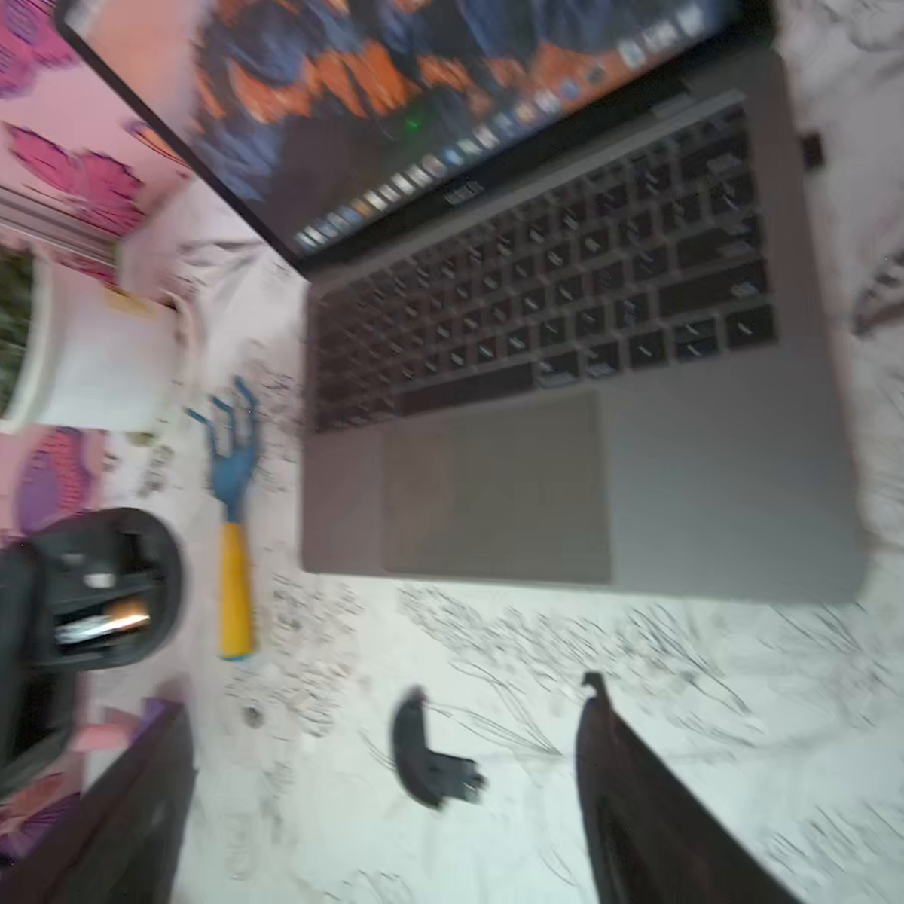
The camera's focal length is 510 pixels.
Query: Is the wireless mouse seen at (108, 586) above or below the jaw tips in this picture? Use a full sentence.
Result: In the picture, the wireless mouse seen at (108, 586) is above the jaw tips.
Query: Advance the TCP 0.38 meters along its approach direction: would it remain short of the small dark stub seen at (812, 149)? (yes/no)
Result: no
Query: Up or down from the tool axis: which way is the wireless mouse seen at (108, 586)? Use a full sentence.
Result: For pointing at the wireless mouse seen at (108, 586), the required vertical shift in the gripper's frame is down.
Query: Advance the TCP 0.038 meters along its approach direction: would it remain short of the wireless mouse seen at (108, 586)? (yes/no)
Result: yes
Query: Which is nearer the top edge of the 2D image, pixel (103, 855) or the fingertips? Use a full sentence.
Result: The fingertips are nearer the top of the 2D image than pixel (103, 855).
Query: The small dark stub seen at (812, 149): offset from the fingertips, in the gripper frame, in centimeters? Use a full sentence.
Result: Measured from the fingertips in the gripper frame, the small dark stub seen at (812, 149) lies 16.9 centimeters to the right, 9.5 centimeters up and 16.7 centimeters forward.
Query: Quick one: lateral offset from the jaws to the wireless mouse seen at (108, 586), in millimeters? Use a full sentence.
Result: Seen from the wrist camera, the wireless mouse seen at (108, 586) is offset from the fingertips by 110 millimeters to the left.
